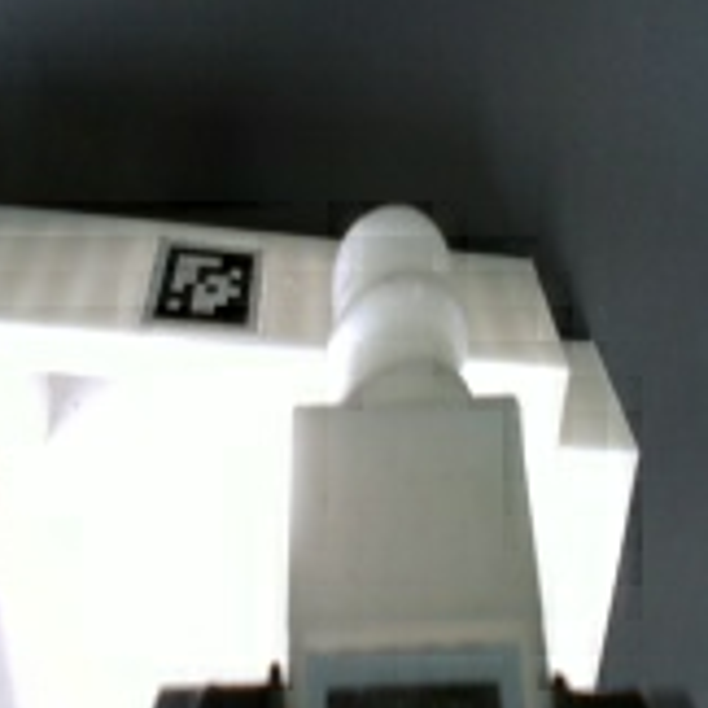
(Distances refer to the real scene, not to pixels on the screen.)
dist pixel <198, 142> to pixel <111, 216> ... 24 mm
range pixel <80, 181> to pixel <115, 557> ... 63 mm
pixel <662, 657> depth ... 218 mm
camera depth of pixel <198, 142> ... 165 mm
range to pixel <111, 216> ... 169 mm
